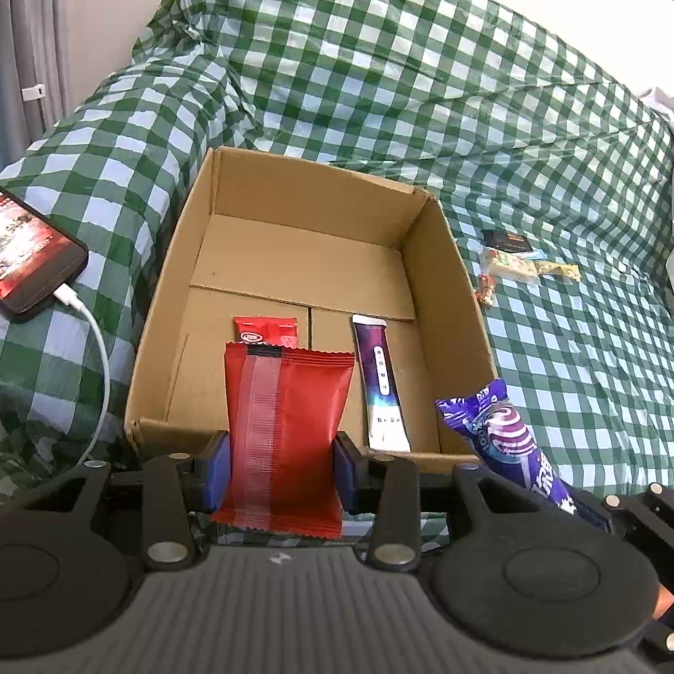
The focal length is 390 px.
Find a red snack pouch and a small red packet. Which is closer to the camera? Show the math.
Red snack pouch: pixel (286, 431), depth ≈ 14.4 cm
Small red packet: pixel (266, 331), depth ≈ 38.3 cm
Comparison: 14.4 < 38.3
Closer to the camera: red snack pouch
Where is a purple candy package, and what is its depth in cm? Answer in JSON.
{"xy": [502, 441], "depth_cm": 13.1}
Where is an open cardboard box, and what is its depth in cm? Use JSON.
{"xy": [460, 291], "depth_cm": 35.6}
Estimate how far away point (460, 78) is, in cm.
52.8
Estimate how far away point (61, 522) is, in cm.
6.0
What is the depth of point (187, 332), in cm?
37.1
